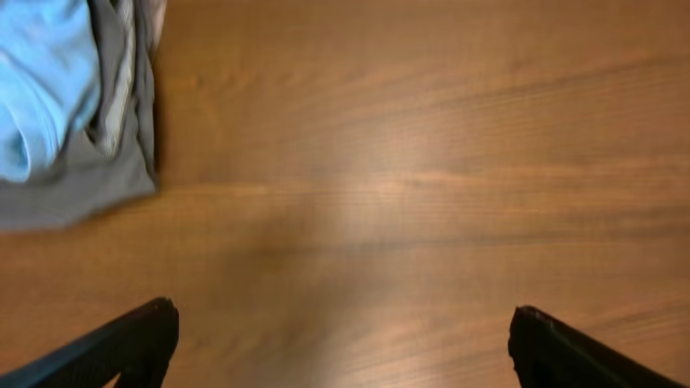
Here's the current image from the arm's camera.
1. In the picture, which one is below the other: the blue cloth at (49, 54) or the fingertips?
the fingertips
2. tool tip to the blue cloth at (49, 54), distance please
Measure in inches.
12.7
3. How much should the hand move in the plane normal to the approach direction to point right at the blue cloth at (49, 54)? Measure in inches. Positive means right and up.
(-9.1, 2.0)
